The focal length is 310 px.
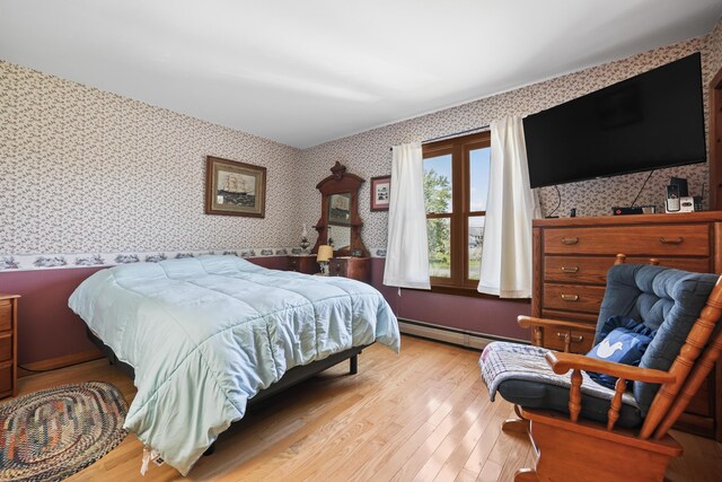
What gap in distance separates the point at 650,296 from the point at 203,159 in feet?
13.4

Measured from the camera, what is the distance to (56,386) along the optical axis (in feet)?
7.40

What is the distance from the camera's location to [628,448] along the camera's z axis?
3.54 ft

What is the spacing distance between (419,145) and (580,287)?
2131 mm

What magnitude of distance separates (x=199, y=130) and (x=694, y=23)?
438cm

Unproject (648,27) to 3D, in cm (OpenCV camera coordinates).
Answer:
(191, -142, 203)

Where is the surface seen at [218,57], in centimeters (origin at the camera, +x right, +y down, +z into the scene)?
(-111, -143, 237)

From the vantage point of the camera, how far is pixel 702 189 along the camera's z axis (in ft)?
6.86

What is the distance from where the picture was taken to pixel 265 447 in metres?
1.61

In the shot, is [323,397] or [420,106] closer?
[323,397]

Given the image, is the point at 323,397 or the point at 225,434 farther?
the point at 323,397

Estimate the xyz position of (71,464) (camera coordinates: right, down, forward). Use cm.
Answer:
(-139, 107, 147)

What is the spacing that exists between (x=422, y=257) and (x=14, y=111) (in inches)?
150

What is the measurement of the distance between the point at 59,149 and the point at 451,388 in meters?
3.83

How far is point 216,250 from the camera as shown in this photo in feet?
12.2

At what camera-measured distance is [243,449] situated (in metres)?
1.59

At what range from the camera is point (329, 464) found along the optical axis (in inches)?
58.6

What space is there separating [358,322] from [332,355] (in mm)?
288

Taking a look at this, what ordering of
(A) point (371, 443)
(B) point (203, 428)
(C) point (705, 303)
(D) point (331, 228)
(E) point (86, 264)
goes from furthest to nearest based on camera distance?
(D) point (331, 228) → (E) point (86, 264) → (A) point (371, 443) → (B) point (203, 428) → (C) point (705, 303)

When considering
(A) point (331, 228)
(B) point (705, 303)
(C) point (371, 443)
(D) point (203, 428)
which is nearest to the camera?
(B) point (705, 303)

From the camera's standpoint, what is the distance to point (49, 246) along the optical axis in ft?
8.57

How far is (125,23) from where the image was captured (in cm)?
200

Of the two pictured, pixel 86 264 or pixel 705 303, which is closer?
pixel 705 303
